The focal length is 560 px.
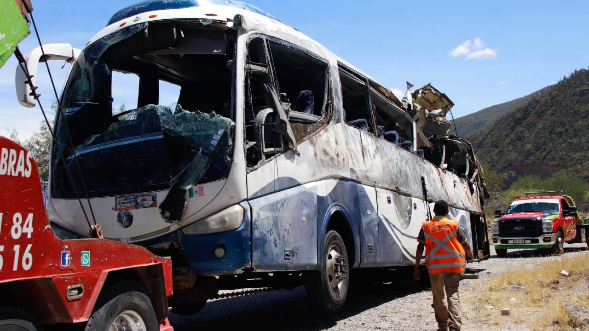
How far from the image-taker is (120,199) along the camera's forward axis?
571 cm

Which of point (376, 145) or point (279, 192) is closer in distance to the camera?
point (279, 192)

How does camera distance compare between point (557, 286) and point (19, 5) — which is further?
point (557, 286)

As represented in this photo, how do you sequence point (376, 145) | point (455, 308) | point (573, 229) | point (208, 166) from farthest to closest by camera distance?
point (573, 229)
point (376, 145)
point (455, 308)
point (208, 166)

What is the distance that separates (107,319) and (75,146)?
9.11 ft

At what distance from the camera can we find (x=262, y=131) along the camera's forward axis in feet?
19.1

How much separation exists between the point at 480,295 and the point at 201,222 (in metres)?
5.85

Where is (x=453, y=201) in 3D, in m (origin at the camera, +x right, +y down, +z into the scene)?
(3.70, 0.84, 12.95)

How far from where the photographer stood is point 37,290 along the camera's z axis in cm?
341

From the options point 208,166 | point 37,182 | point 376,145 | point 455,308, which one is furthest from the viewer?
point 376,145

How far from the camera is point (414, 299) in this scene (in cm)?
990

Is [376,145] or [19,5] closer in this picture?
[19,5]

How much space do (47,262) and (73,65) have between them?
12.1 ft

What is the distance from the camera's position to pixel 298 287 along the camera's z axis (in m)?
12.5

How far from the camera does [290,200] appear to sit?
6133 millimetres

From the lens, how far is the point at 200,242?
212 inches

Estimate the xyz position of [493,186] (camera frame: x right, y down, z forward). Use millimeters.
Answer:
(20114, 2163, 56438)

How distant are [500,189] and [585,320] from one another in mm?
56890

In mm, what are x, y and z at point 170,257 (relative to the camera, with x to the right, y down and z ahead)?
(-1183, 884, 5348)

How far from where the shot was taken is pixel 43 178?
10.2m

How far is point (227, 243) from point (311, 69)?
3.37m

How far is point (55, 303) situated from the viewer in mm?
3504

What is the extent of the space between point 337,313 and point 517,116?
68856 mm
